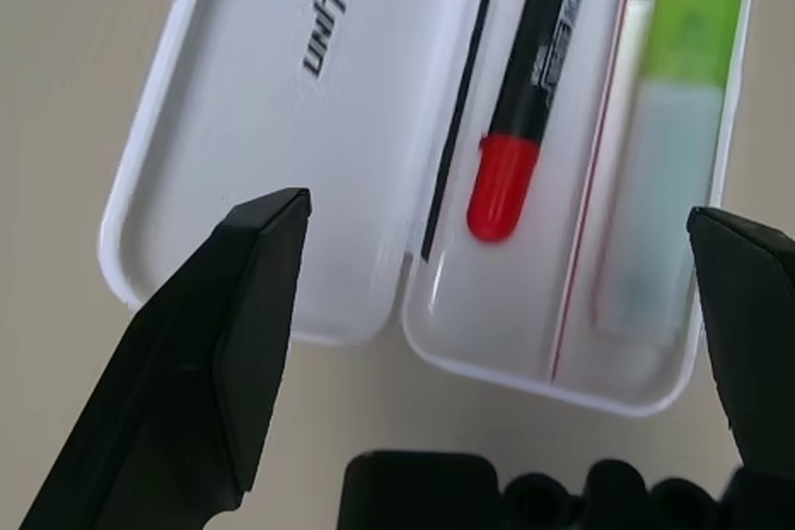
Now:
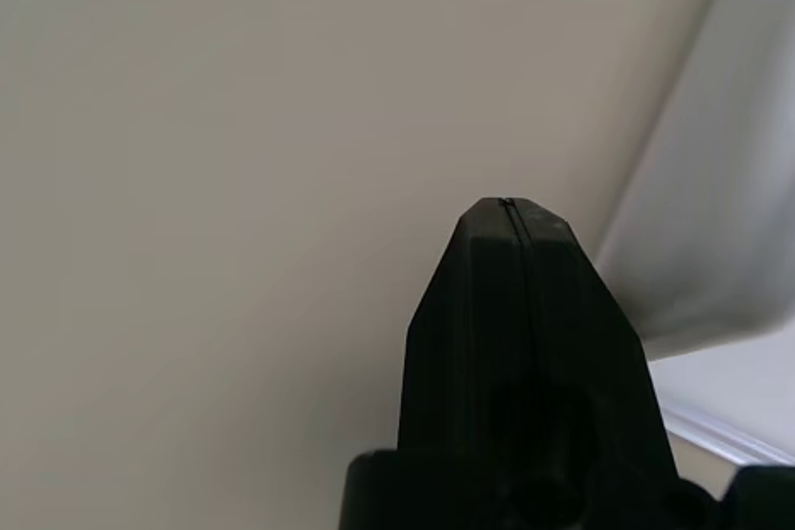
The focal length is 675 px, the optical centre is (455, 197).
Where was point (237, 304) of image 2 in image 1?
hidden
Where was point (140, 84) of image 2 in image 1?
[38, 186]
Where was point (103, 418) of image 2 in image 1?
hidden
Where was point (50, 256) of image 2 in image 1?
[7, 334]
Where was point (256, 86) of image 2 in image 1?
hidden
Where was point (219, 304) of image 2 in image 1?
hidden
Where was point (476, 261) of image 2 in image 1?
on the gripper
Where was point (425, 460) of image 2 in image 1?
on the gripper
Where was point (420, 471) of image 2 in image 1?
on the gripper
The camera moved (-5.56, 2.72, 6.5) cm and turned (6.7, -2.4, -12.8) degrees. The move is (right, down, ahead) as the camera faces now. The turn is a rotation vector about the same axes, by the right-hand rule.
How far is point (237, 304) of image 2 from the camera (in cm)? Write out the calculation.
Same point in image 1: hidden, so can't triangulate
Depth by eye ~ 17.3 cm
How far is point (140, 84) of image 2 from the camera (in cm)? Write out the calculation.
Same point in image 1: (38, 186)
Lens distortion: small
With the camera's turn undone = (38, 186) rotated by (-6.7, 2.4, 12.8) degrees = (81, 177)
Parallax in y = 177 - 84 = 93 px
Pixels from centre = 177 - 197 = -20 px
Depth = (focal length * move down - pixels from centre * move ahead) / parallax = (675 * 2.72 - (-20) * 6.5) / 93 = (1836 - (-130)) / 93 = 1966 / 93 = 21.1 cm
